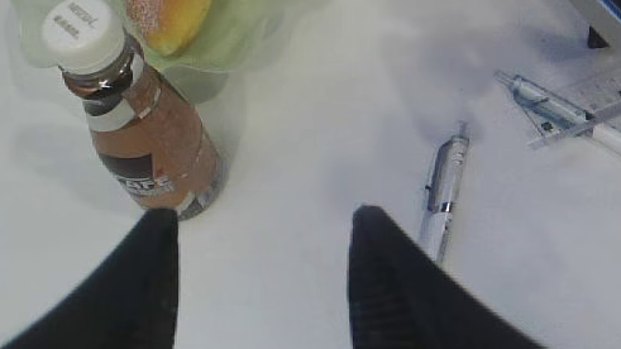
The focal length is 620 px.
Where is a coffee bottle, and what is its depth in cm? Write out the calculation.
Position in the image: (153, 143)
Edges: (92, 138), (164, 79)
Span in pixels = √((164 - 92)² + (138 - 79)²) = 93 px
True span ≈ 4.7 cm
Depth = focal length × true span / span in pixels = 620 × 4.7 / 93 = 31.3 cm
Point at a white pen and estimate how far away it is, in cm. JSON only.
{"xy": [445, 181], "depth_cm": 35.7}
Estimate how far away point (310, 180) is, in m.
0.383
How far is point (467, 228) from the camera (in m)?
0.350
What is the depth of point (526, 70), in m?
0.396
